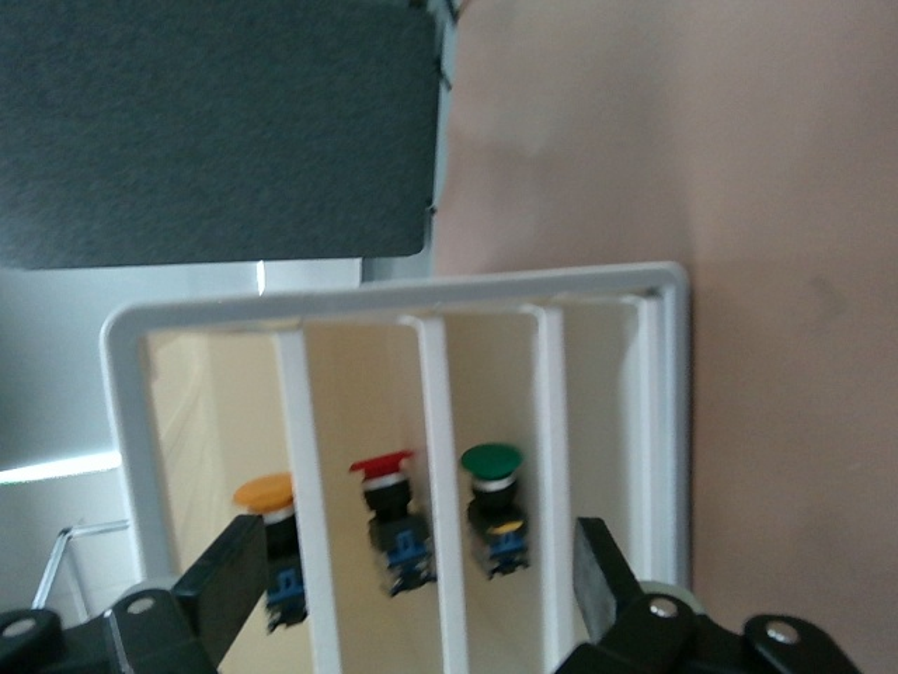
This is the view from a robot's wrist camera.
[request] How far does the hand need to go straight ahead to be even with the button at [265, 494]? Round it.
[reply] Approx. 5 in.
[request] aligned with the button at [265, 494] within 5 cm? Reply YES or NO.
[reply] NO.
